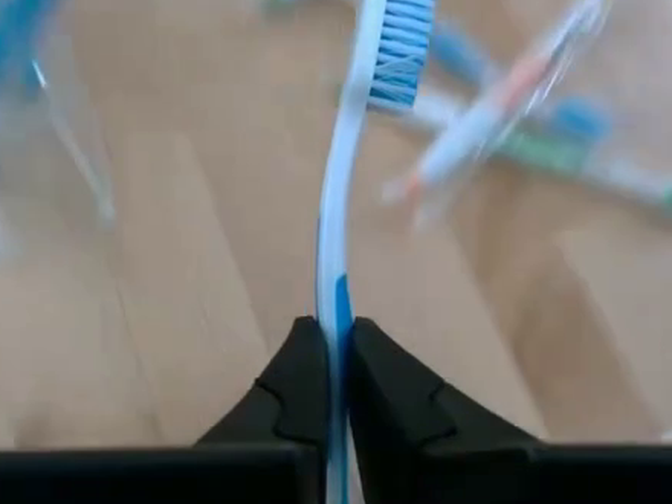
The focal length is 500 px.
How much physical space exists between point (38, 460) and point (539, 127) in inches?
9.98

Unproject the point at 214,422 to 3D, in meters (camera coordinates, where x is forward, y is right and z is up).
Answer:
(0.177, -0.045, -0.062)

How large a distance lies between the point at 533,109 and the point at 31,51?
232mm

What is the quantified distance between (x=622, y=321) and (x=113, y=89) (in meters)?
0.24

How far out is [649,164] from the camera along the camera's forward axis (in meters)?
0.26

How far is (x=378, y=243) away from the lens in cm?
21.2

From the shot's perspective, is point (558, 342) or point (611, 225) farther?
point (611, 225)

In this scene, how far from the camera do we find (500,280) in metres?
0.22

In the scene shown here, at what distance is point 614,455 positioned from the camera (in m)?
0.04

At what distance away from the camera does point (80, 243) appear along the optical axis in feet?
0.61

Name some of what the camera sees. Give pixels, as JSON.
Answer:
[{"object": "toothbrush", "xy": [344, 185]}]

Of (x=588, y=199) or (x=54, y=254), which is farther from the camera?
(x=588, y=199)

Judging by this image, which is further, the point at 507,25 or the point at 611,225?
the point at 507,25

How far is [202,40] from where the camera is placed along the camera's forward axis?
225 mm

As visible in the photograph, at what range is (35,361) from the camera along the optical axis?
0.17 meters

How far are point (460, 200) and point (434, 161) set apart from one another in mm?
22

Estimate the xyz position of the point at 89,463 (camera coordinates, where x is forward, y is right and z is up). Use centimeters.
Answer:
(3.3, -1.7, -1.5)

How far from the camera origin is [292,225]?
0.678 feet
